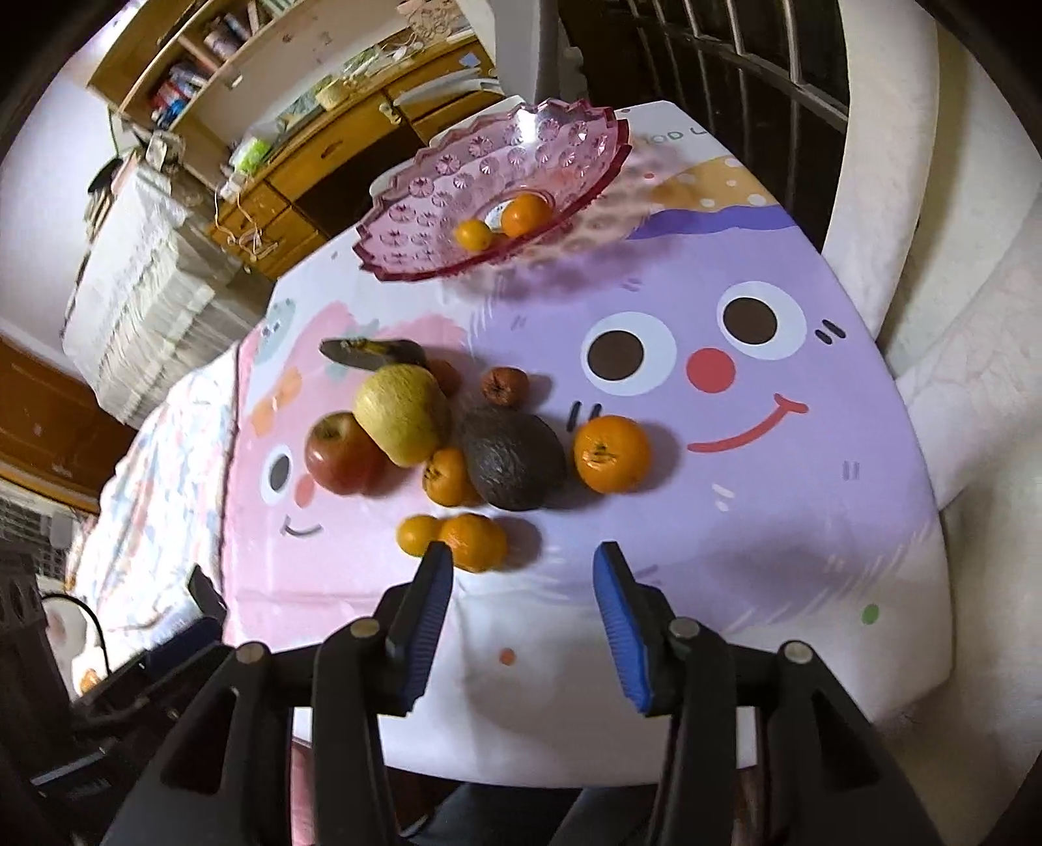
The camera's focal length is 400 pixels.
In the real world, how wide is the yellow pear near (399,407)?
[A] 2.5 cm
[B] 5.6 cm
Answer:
B
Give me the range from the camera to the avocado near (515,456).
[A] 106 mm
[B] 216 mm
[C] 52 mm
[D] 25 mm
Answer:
B
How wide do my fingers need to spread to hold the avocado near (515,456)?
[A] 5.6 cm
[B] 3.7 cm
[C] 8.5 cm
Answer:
A
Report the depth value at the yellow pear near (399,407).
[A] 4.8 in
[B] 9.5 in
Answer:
B
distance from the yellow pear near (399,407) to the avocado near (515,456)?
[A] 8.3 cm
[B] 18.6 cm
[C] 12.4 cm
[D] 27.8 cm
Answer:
A
